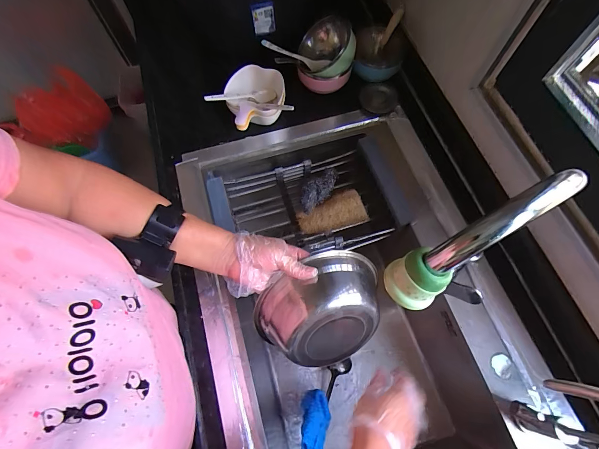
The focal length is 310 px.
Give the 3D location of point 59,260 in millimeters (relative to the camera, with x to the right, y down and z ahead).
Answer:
(-177, 26, 230)

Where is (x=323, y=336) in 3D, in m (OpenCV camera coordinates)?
(0.034, 0.158, 0.439)

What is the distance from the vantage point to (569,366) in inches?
19.60

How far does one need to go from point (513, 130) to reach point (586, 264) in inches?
11.05

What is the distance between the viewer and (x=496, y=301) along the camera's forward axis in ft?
1.779

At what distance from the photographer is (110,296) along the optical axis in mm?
249

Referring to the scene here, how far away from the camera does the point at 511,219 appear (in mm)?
235

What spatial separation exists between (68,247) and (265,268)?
22.1 centimetres

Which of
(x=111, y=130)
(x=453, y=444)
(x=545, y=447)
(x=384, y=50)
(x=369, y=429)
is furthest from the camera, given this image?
(x=111, y=130)

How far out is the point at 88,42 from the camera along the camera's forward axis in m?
1.398

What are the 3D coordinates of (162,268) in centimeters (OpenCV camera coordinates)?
(-15.5, 4.9, 35.2)

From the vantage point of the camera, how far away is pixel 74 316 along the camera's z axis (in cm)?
21.7

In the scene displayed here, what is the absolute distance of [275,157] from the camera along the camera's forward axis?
0.680m

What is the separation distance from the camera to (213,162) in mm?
664

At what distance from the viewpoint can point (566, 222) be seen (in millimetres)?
451

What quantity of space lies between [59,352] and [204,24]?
787mm

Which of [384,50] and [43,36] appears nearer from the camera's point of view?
[384,50]

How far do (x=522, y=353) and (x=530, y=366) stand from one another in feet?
0.066

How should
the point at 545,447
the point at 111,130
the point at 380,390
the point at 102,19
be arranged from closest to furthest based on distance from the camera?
the point at 380,390 → the point at 545,447 → the point at 102,19 → the point at 111,130

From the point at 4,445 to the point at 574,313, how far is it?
68.5cm

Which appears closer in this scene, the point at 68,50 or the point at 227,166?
the point at 227,166

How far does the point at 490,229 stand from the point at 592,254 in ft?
1.079

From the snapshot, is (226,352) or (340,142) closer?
(226,352)
